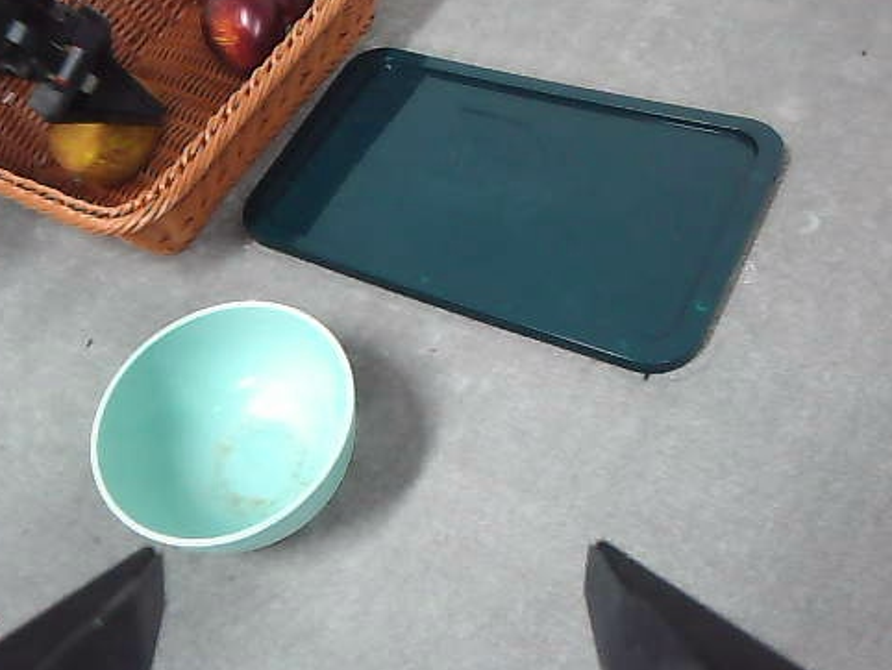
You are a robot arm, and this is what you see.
**How far must the end effector move forward until its tips are level with the dark green tray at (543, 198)?**
In the pointing direction, the distance still to close between the jaws and the dark green tray is 34.9 centimeters.

**side-to-side offset of the dark green tray from fingertips**
The left-right offset of the dark green tray with respect to the end effector is 9.1 centimeters right.

